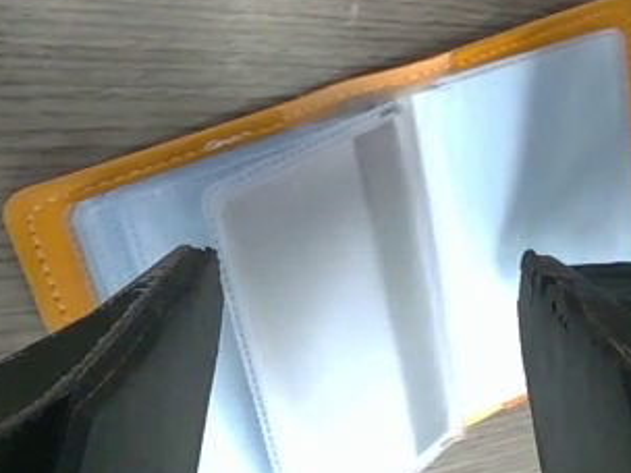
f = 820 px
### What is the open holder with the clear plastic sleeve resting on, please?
The holder is resting on a grey-brown surface with a wood-like grain.

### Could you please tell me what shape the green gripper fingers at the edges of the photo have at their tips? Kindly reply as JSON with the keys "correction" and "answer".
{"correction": "The gripper fingers are black or dark grey, not green.", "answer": "Their tips are rounded."}

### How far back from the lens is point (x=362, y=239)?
Approximately 183mm.

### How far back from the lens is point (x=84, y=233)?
It's about 161mm away.

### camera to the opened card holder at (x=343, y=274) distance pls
Roughly 182mm from the viewpoint.

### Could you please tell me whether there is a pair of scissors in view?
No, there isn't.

